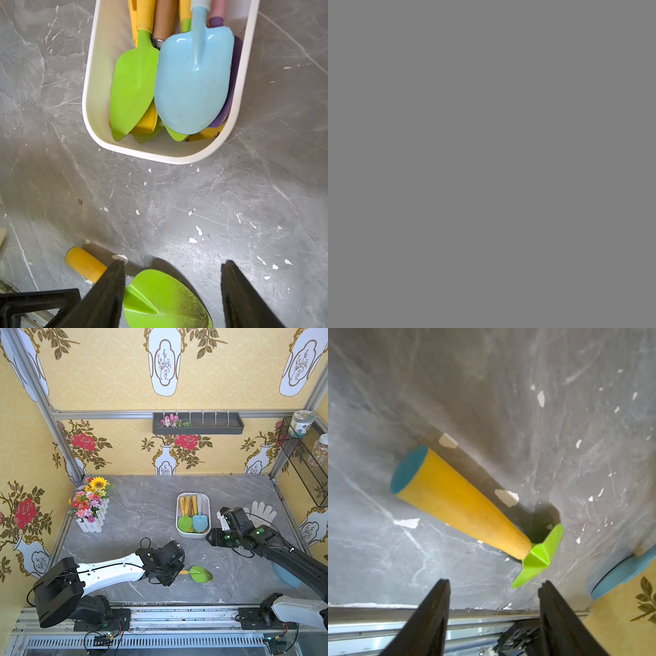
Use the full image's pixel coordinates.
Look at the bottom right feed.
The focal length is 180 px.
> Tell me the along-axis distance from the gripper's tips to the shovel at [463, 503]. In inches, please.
0.6 inches.
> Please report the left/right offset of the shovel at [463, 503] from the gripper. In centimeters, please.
Left: 1.3 centimeters.
